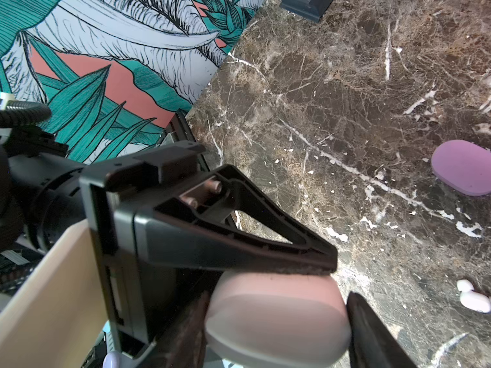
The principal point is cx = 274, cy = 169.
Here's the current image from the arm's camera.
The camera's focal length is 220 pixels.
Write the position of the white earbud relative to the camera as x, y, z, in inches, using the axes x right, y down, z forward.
(7.2, 4.0, 7.8)
